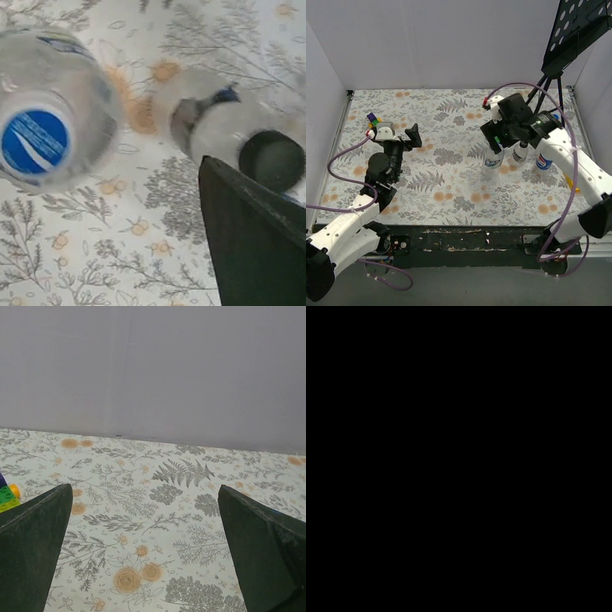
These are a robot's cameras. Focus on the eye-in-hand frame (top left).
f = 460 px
farther from camera: the blue cap seen at (36,141) than the black cap seen at (272,160)?
Options: No | Yes
Answer: No
I need the actual distance from the blue cap seen at (36,141) to point (231,56), not the on-screen one.
Options: 0.253m | 0.154m
Answer: 0.253m
How much distance separates the camera from point (103,290)?
Options: 0.231m | 0.415m
Answer: 0.415m
What is the distance between the camera and point (34,65)?
Options: 0.338m | 0.080m | 0.693m | 0.165m
Answer: 0.165m
Estimate the distance that separates the black cap seen at (272,160) and point (257,291).
Options: 0.135m | 0.205m
Answer: 0.135m
Distance of point (34,65) relative to point (137,136)?
Options: 0.216m | 0.362m
Answer: 0.216m
